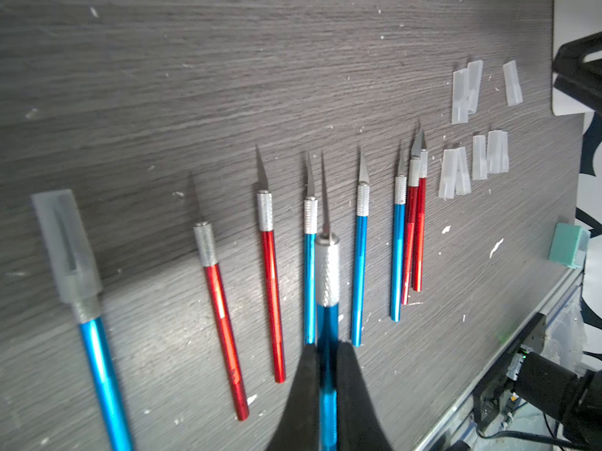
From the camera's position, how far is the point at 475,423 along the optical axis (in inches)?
13.07

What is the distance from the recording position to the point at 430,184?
209 mm

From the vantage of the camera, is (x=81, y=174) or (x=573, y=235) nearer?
(x=81, y=174)

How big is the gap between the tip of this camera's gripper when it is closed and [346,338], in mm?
107

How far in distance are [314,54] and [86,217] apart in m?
0.13

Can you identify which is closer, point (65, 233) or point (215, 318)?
point (65, 233)

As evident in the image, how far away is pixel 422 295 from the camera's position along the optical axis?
0.23m

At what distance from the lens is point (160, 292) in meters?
0.13

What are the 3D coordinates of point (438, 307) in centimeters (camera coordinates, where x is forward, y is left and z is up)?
(24.7, -14.0, -7.8)

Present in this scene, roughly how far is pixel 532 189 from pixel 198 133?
1.335ft

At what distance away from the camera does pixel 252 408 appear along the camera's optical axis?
0.16 metres

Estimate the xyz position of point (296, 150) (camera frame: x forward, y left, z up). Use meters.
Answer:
(0.147, 0.002, 0.041)

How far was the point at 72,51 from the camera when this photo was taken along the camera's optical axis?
0.323ft

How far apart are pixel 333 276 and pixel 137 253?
9.0 cm

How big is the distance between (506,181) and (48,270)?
38.2cm

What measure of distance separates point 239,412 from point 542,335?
493 mm

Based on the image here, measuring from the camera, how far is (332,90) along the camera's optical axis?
150 millimetres

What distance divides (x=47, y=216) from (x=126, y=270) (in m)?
0.03

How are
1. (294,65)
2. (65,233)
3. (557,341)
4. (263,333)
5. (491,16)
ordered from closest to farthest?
(65,233), (294,65), (263,333), (491,16), (557,341)

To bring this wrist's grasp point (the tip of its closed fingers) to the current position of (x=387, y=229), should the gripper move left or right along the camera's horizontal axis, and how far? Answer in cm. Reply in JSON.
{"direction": "right", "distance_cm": 6.0}

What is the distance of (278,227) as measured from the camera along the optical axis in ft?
0.49

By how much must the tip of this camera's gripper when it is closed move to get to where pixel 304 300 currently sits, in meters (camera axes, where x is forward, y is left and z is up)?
(0.070, 0.005, 0.002)

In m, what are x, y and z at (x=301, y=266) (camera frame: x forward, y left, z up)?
(0.163, -0.001, -0.024)

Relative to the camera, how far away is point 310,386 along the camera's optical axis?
0.07m

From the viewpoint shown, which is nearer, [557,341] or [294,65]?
[294,65]

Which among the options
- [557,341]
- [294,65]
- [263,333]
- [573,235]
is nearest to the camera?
[294,65]

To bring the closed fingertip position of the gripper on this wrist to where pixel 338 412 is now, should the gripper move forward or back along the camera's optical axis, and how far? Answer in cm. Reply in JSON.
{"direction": "back", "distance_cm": 2.6}
